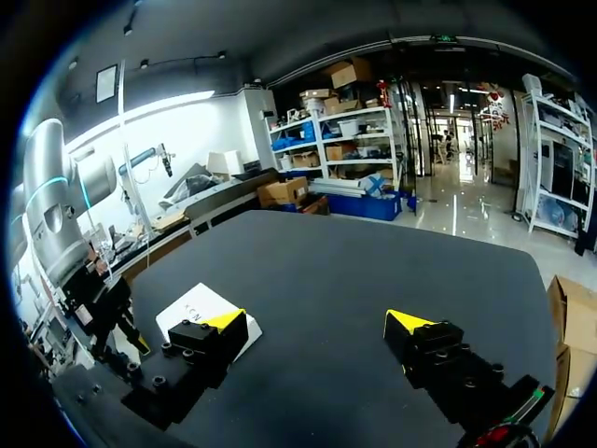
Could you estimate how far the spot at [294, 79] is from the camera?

About 2.92m.

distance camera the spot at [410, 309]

About 0.28m from the camera.

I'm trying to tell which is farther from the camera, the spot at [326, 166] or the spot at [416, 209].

The spot at [326, 166] is the more distant one.

